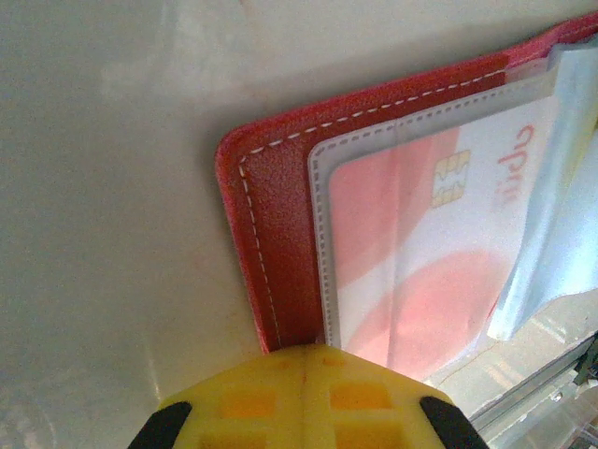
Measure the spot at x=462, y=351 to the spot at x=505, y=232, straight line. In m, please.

Approx. 0.052 meters

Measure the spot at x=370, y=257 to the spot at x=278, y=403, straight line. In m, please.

Approx. 0.033 meters

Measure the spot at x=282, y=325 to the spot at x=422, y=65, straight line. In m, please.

Approx. 0.055 meters

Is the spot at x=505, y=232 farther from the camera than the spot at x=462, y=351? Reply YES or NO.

NO

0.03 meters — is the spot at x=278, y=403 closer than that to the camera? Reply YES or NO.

NO

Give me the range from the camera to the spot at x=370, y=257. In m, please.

Approx. 0.077 meters

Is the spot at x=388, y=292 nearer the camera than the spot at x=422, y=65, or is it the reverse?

The spot at x=422, y=65

